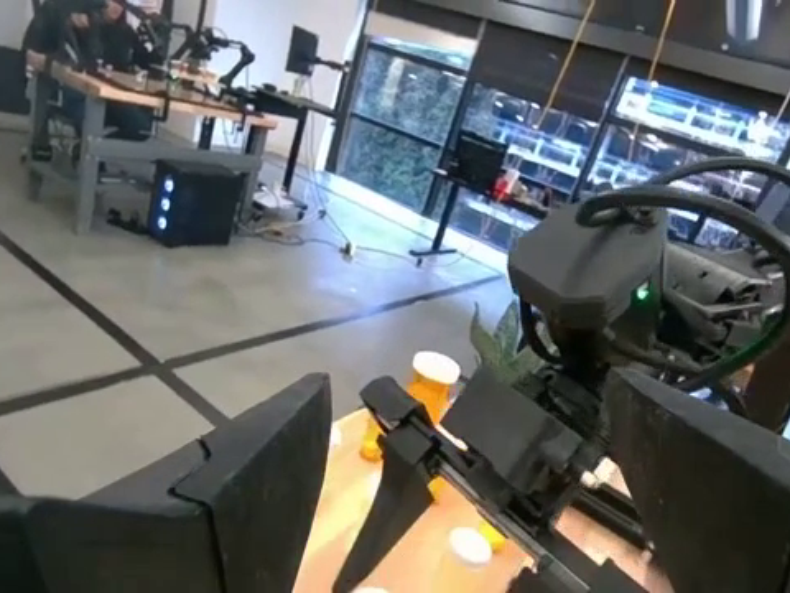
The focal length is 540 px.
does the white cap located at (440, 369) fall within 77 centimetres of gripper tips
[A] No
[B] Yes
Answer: [B]
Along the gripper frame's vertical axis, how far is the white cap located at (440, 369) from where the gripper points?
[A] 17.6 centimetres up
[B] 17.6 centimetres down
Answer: [B]
